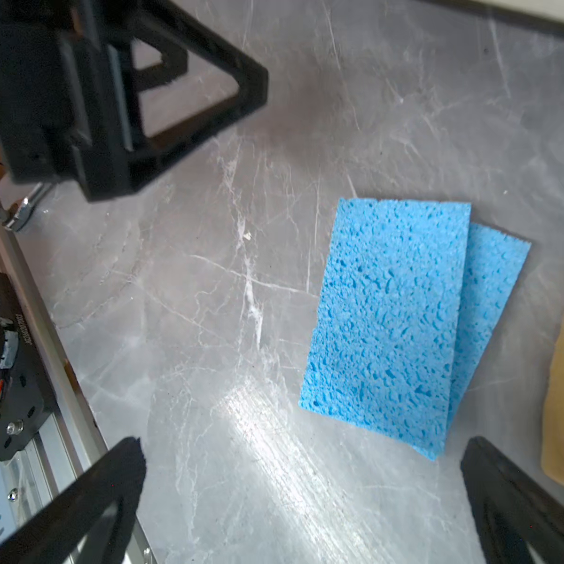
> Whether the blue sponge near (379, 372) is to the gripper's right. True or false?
True.
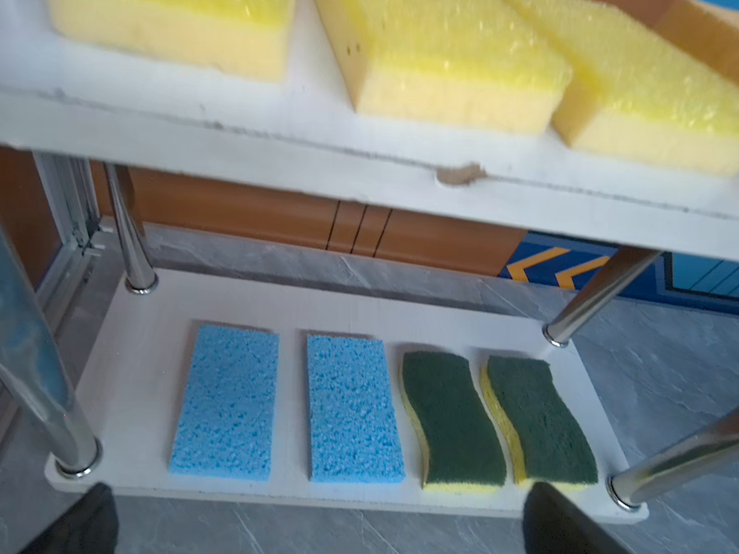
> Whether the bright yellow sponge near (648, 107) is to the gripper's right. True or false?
True.
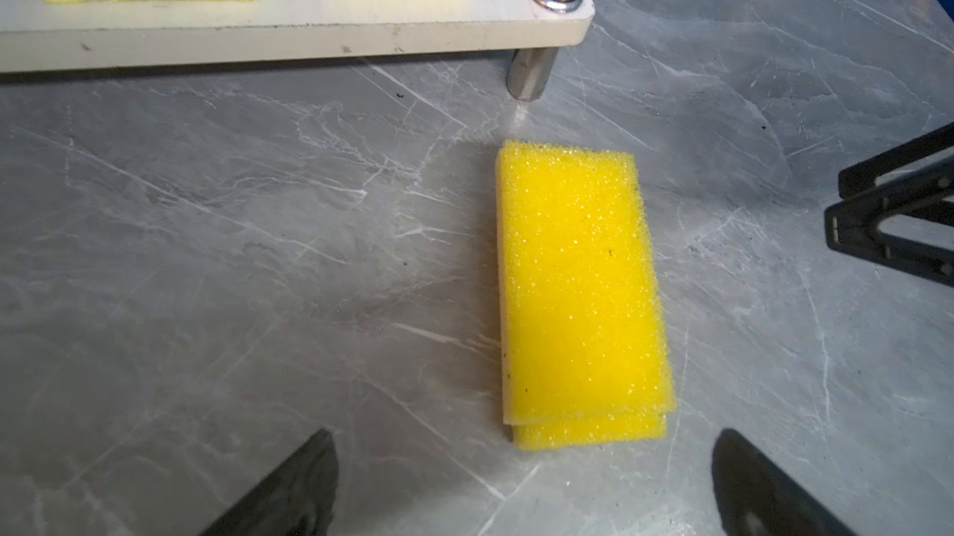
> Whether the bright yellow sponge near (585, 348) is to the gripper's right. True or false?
True.
